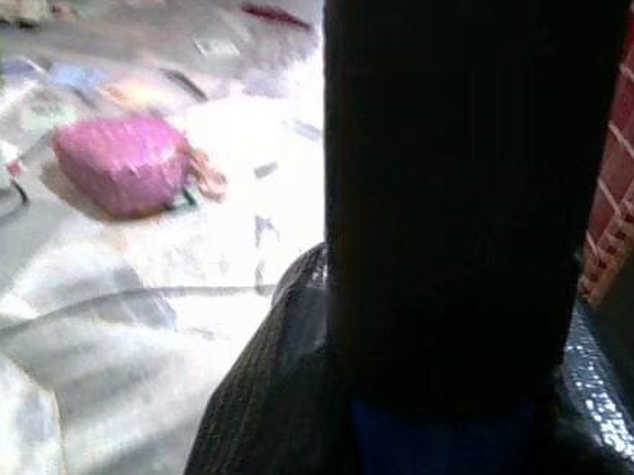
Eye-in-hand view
Prompt: Check whether the width of the pink bag @ (126, 161) is under 0.1m. Format: JSON
Response: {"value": false}

Prompt: How far does the camera sit from the pink bag @ (126, 161)? In m, please. Format: JSON
Response: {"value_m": 1.22}

